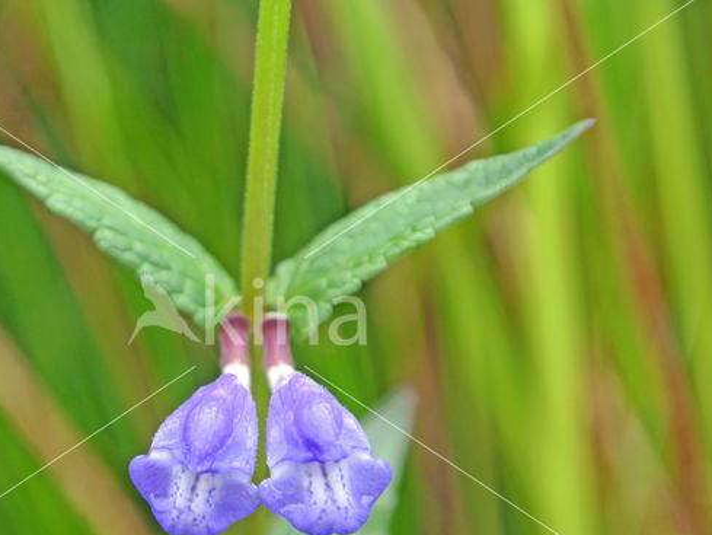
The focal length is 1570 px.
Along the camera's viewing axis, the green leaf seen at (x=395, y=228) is 117 mm out.
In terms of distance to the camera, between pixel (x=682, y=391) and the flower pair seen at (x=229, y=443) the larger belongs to pixel (x=682, y=391).
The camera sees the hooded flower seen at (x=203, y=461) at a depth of 104 mm.
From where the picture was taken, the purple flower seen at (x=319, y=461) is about 105 mm away.
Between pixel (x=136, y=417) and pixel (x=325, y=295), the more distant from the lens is pixel (x=136, y=417).
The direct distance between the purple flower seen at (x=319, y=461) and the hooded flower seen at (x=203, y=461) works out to 8 mm.
